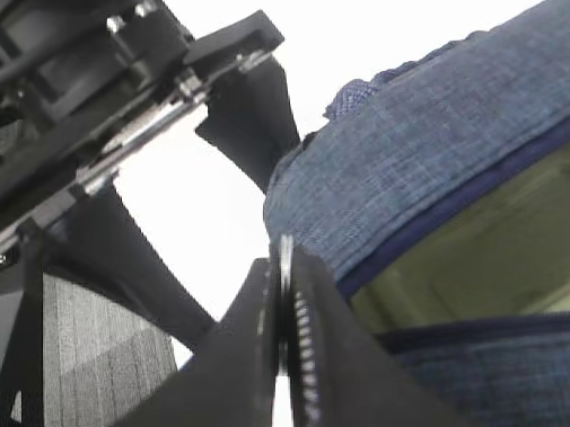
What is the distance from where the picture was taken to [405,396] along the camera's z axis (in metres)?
0.07

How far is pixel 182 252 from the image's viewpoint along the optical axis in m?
0.45

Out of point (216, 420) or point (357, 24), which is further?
point (357, 24)

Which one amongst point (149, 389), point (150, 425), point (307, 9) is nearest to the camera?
point (150, 425)

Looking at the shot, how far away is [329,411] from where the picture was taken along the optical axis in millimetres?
67

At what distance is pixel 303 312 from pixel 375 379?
0.070 ft

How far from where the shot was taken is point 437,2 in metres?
0.47

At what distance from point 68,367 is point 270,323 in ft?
4.72

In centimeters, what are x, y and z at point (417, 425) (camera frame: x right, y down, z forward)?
(1.5, 2.3, 6.4)

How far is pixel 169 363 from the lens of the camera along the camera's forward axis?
126.1cm

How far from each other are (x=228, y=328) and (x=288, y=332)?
0.076ft

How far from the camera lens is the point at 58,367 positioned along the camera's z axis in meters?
1.40

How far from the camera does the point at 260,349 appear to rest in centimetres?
8.2

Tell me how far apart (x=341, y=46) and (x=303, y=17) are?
0.07m

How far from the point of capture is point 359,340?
85 mm

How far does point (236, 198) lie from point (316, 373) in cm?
37.8

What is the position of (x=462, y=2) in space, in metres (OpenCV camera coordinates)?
(0.150, -0.179, 0.458)

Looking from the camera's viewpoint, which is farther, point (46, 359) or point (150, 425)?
point (46, 359)

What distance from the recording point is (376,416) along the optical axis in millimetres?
66

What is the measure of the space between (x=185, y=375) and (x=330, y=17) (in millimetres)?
491

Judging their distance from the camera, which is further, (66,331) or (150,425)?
(66,331)

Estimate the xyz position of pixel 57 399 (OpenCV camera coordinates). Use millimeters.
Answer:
(-534, 434, 1352)

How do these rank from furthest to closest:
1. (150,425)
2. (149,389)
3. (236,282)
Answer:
(149,389) > (236,282) > (150,425)
